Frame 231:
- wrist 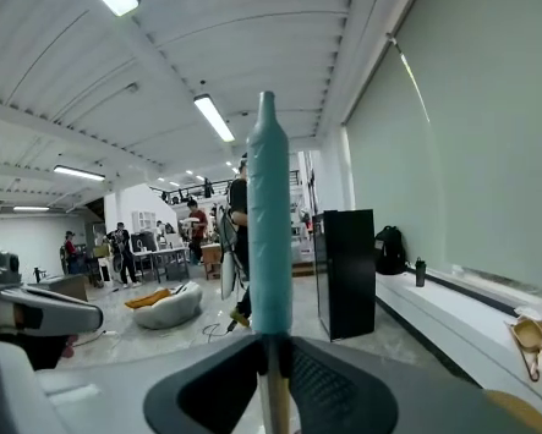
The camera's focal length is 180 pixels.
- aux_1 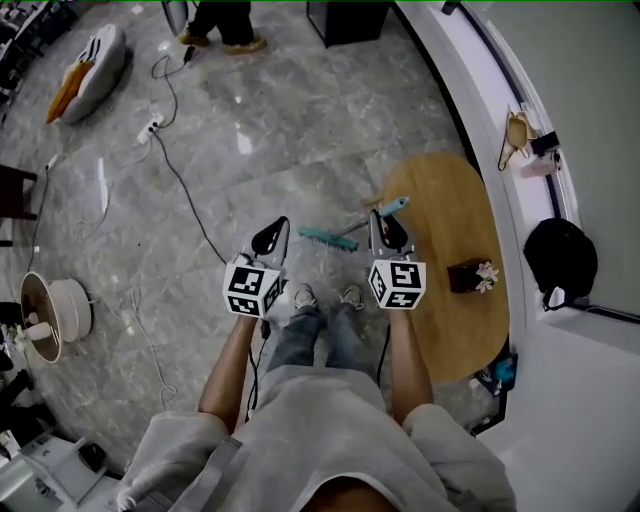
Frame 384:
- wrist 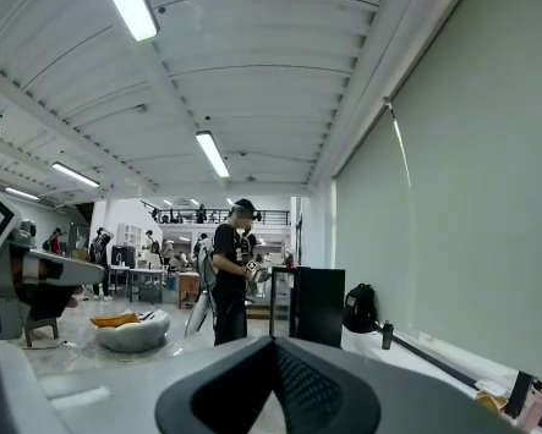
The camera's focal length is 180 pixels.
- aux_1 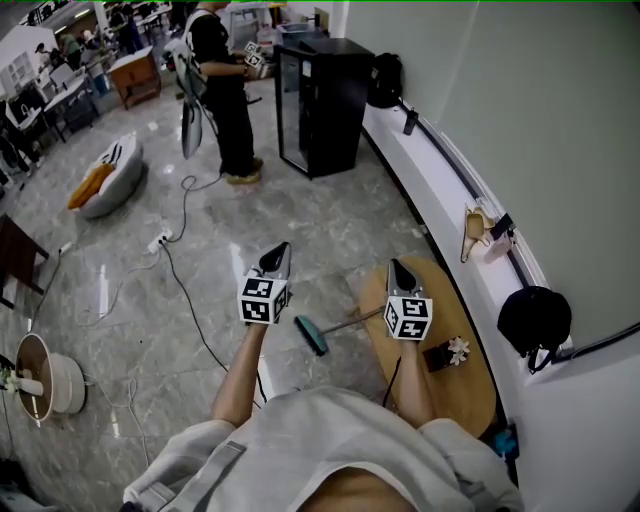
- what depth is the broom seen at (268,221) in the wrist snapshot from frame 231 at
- 0.09 meters
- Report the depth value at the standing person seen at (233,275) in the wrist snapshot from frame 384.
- 1.31 meters
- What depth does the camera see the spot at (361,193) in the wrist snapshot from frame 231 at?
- 2.54 meters
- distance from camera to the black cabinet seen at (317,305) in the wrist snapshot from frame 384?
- 1.23 meters
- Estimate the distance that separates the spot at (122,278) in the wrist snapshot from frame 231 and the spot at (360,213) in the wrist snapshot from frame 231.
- 5.15 meters
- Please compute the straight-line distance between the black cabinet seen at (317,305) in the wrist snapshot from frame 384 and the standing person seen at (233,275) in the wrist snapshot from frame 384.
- 0.67 meters
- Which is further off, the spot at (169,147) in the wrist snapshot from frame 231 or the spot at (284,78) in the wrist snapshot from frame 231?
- the spot at (169,147) in the wrist snapshot from frame 231
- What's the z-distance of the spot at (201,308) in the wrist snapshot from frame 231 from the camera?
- 2.25 meters
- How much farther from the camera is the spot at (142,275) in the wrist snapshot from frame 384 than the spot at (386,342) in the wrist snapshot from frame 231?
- 2.87 meters
